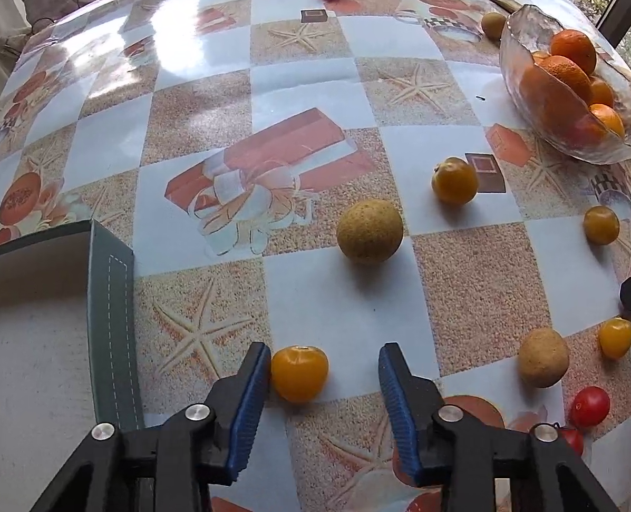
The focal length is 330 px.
Q1. Which is the more faraway one, the spot at pixel (134, 70) or the yellow tomato near (298, 373)? Answer in a sentence.
A1. Of the two, the spot at pixel (134, 70) and the yellow tomato near (298, 373), the farther is the spot at pixel (134, 70).

Q2. Depth to the spot at pixel (469, 311), please. Answer in a sentence.
A2. The depth of the spot at pixel (469, 311) is 0.129m.

Q3. Camera distance of the spot at pixel (214, 347)? Answer in a sentence.
A3. The spot at pixel (214, 347) lies at roughly 0.127m from the camera.

Q4. The spot at pixel (151, 397) vs the spot at pixel (308, 131), which is nearer the lens? Answer in a sentence.
A4. Out of the spot at pixel (151, 397) and the spot at pixel (308, 131), closest to the camera is the spot at pixel (151, 397).

Q5. How far is the spot at pixel (139, 258) from where the picture was taken? Answer in a sentence.
A5. The range from the camera to the spot at pixel (139, 258) is 0.140m.

Q6. From this vantage point, how far off is the spot at pixel (283, 329)? Answer in a sentence.
A6. The camera is separated from the spot at pixel (283, 329) by 0.129m.

